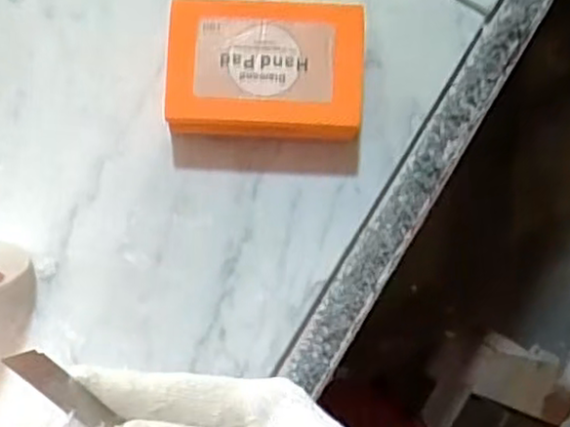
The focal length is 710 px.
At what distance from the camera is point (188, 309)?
13.68 inches

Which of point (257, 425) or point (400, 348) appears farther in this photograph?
point (400, 348)

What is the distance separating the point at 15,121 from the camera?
13.99 inches

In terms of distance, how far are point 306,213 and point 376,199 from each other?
1.42 inches

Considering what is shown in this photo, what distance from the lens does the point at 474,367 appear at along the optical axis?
91.2cm

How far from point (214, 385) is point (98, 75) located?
17.4 centimetres

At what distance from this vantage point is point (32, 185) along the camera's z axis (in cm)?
35.0

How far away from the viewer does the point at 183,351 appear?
344 millimetres

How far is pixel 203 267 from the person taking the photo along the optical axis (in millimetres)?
351

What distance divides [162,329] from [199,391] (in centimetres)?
6.8

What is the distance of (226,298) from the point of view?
1.145 ft

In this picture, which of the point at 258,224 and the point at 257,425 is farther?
the point at 258,224

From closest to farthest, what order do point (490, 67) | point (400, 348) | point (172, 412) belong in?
point (172, 412), point (490, 67), point (400, 348)

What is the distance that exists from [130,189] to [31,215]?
5.1 cm

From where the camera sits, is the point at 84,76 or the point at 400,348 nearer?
the point at 84,76

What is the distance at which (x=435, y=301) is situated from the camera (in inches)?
46.06

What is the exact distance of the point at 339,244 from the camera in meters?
0.358

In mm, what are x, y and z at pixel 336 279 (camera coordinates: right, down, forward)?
(26, 34, 362)

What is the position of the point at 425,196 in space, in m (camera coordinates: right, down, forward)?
(0.073, -0.009, 0.379)

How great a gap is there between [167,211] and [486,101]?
181mm

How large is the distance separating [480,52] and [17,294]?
0.271m

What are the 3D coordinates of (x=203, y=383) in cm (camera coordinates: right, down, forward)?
(-3.4, 7.0, 28.8)

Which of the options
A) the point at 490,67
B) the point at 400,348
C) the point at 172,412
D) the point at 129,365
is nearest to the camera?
the point at 172,412
